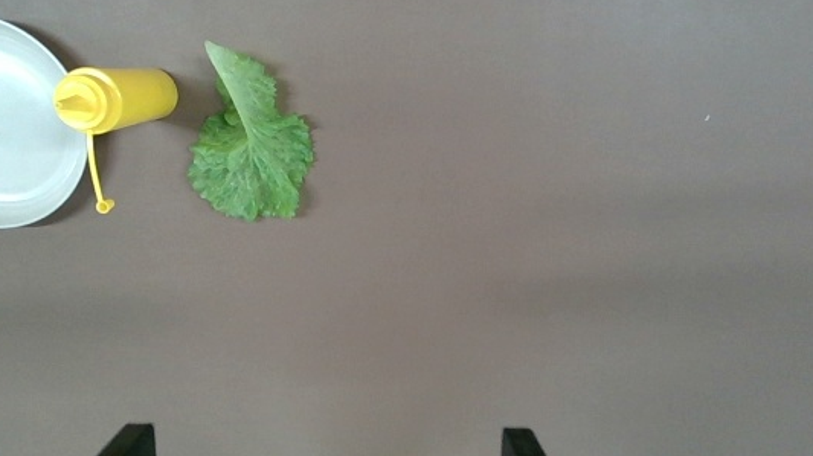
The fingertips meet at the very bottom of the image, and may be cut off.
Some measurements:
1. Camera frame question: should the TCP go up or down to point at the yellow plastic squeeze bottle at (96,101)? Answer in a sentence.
The answer is up.
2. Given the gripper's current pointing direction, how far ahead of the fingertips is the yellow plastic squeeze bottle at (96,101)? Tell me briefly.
10.4 inches or so.
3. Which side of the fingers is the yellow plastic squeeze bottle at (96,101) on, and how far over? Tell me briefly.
Roughly 7.1 inches left.
